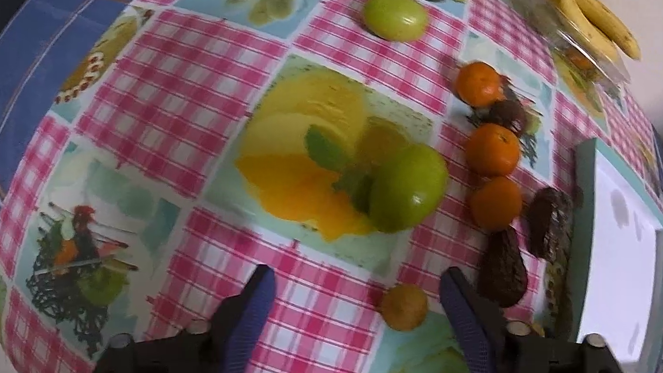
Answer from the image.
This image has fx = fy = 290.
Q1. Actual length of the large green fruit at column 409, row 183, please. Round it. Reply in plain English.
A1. It comes to about 5 centimetres.

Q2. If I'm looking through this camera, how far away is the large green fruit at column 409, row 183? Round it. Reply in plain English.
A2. Looks like 14 centimetres.

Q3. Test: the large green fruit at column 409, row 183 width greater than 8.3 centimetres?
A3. no

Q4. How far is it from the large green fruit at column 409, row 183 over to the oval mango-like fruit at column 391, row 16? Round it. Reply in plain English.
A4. Around 13 centimetres.

